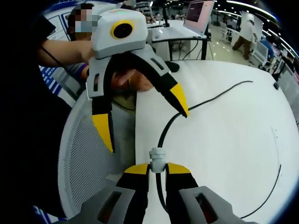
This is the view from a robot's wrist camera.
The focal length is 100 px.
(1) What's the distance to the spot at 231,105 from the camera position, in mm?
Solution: The camera is 278 mm from the spot at 231,105.
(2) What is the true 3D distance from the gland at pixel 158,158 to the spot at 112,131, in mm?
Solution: Close to 65 mm.
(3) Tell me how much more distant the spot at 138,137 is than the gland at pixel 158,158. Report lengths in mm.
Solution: 166 mm.
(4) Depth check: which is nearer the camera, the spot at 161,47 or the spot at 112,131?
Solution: The spot at 112,131, by the look of it.
